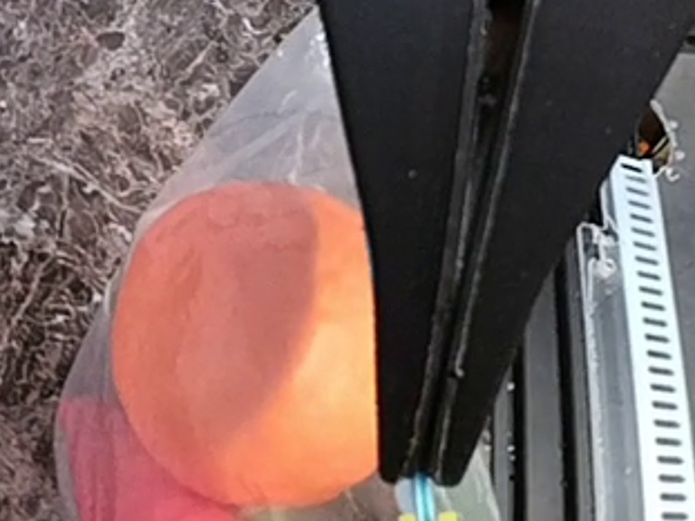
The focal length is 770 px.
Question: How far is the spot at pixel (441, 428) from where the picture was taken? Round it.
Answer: 10 centimeters

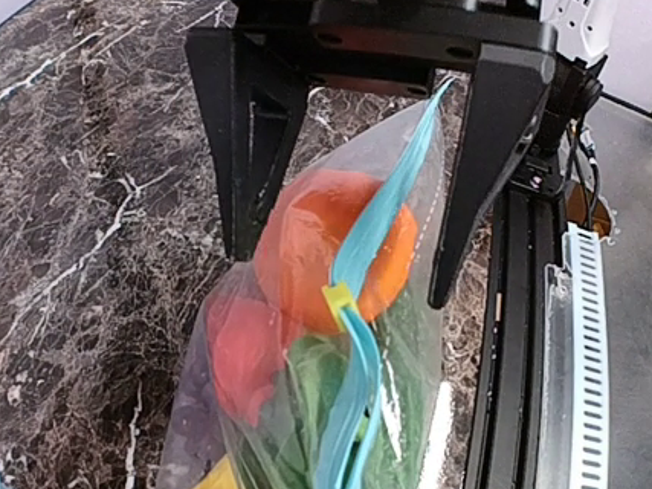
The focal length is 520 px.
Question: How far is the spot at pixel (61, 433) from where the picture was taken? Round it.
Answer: 32 centimeters

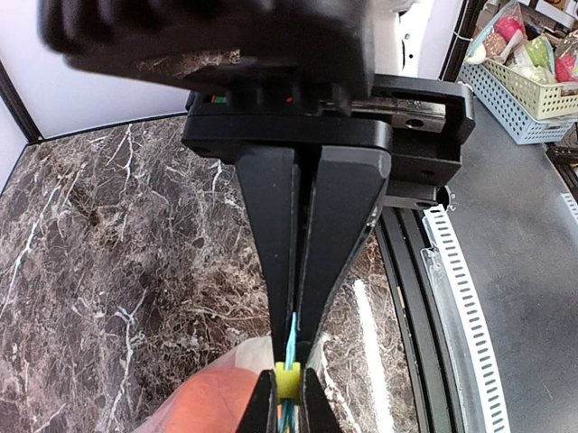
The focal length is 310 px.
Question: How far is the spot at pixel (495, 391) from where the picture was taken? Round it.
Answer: 28 centimeters

